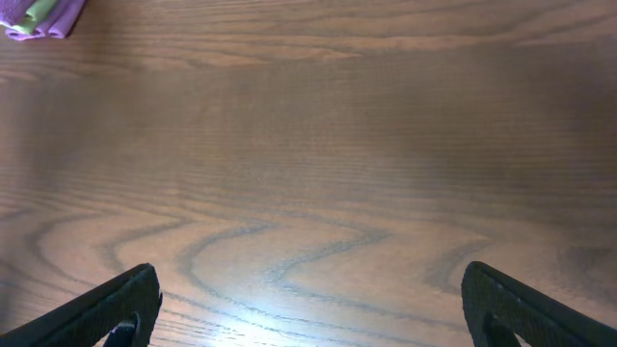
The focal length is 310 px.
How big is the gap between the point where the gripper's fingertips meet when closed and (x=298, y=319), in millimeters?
204

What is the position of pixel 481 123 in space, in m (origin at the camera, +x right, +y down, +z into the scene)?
(0.158, -0.043, 0.280)

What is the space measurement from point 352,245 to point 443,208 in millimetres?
85

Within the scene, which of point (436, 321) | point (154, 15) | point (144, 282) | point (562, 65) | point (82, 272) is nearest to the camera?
point (144, 282)

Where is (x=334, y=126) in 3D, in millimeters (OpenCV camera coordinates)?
(28, -45, 313)

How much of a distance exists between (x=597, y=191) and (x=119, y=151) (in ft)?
1.548

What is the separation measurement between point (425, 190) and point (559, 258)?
110 millimetres

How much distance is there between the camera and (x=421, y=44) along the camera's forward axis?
312 millimetres

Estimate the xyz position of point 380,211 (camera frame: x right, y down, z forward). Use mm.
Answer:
(67, 36, 281)

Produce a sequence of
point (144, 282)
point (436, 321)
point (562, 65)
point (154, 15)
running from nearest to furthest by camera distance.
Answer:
point (144, 282)
point (436, 321)
point (562, 65)
point (154, 15)

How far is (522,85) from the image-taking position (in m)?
0.279

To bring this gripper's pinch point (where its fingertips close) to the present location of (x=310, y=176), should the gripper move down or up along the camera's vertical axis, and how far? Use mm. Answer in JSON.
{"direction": "up", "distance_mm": 30}

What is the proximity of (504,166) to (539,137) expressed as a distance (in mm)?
39

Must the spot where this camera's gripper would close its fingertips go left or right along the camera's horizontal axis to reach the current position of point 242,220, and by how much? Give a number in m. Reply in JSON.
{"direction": "left", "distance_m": 0.063}

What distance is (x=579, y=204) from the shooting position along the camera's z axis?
246mm

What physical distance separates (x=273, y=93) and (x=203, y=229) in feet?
0.530

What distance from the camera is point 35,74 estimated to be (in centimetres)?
44.0

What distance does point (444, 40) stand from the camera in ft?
1.009

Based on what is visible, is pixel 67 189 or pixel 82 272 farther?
pixel 67 189

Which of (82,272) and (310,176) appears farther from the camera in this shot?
(82,272)

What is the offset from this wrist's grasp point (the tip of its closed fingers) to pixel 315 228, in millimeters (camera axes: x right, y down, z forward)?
(10, 18, 197)

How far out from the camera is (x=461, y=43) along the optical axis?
0.303m

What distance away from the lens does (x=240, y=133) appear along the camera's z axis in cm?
33.7

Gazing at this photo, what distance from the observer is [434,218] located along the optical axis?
269mm

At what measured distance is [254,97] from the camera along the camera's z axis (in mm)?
343

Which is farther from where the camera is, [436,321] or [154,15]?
[154,15]

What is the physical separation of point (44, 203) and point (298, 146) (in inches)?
12.72
